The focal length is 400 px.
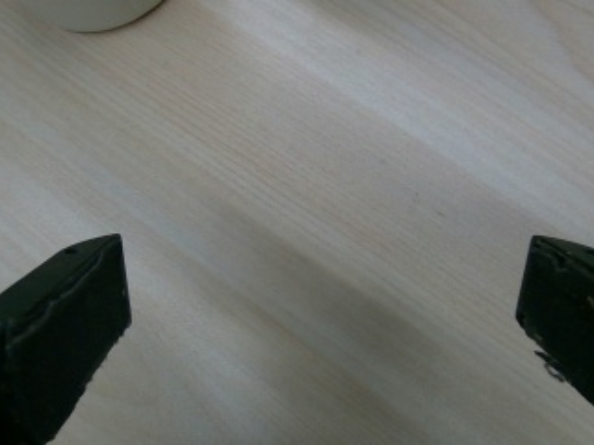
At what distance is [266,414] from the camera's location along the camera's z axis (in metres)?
0.137

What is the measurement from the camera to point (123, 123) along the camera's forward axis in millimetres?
151

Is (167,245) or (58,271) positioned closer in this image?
(58,271)

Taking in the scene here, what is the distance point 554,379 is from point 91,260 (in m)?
0.143

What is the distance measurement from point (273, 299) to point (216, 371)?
0.105 ft

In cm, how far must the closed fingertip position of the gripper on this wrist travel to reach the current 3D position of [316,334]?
4.2

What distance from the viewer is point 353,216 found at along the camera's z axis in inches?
5.62

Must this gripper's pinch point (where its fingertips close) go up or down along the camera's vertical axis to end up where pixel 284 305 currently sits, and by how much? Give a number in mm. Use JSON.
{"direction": "down", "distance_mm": 22}

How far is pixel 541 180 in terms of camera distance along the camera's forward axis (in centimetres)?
14.1

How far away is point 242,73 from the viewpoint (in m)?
0.151

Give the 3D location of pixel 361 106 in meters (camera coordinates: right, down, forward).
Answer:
(0.023, -0.042, 0.147)

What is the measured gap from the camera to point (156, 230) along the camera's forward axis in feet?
0.479

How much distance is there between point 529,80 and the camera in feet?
0.474

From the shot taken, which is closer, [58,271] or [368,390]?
[58,271]

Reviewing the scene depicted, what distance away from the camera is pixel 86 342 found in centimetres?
6.9

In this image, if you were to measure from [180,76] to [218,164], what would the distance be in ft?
0.123

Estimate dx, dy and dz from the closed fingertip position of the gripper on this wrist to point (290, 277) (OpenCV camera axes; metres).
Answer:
(-0.008, 0.013, 0.029)

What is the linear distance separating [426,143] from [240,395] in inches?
4.31

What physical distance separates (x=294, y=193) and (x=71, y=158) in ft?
0.283

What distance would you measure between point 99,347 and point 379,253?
0.095m

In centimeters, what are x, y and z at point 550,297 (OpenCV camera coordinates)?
(5.0, 1.5, 8.1)

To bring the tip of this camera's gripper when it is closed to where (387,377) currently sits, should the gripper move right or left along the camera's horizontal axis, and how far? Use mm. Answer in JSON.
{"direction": "right", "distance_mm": 24}

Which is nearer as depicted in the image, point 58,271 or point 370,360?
point 58,271

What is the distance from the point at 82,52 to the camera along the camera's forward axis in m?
0.155

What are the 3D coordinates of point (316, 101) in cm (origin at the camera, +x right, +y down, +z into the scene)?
(0.7, -4.5, 14.8)
